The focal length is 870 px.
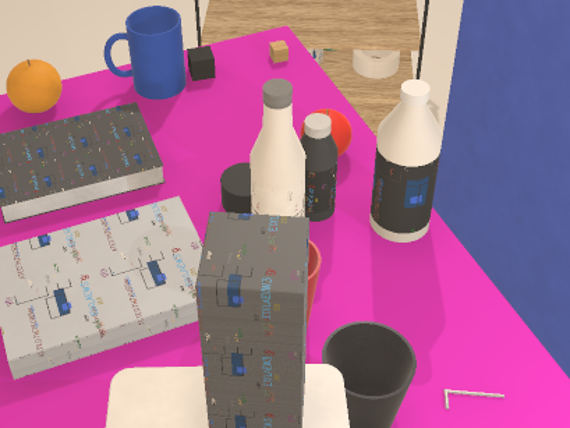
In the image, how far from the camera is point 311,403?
763 millimetres

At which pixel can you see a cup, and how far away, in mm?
(371, 372), 893 mm

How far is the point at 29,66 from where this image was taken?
3.865ft

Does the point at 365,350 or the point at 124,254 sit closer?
the point at 365,350

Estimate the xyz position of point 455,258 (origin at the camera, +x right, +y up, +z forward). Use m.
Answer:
(0.193, -0.050, 1.031)

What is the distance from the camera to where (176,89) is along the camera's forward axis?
1.243 m

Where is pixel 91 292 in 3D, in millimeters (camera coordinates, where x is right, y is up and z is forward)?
(-211, -85, 947)

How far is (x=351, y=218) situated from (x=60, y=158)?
1.243 feet

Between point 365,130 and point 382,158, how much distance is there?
0.731 feet

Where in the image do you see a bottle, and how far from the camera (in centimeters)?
(406, 166), 96.4 centimeters

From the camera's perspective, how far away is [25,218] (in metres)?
1.069

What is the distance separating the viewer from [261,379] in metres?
0.653

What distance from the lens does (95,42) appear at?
255.5 cm

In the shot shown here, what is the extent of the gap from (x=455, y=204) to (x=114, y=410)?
3.726 feet

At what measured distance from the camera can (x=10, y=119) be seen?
120.9 centimetres

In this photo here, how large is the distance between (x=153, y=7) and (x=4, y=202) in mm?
365

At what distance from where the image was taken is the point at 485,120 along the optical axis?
1.565 metres

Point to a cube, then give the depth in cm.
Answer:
[201, 63], 125.4 cm
